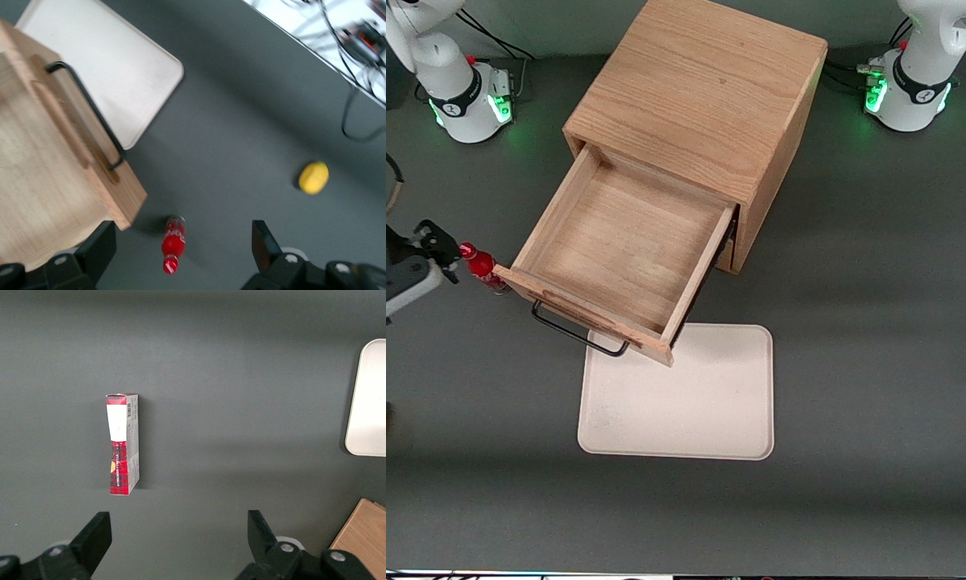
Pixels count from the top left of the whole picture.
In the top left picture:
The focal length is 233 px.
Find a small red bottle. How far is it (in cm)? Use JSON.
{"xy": [173, 241], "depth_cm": 50.3}
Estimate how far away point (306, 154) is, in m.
0.618
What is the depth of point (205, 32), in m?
0.571
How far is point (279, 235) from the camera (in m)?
0.641
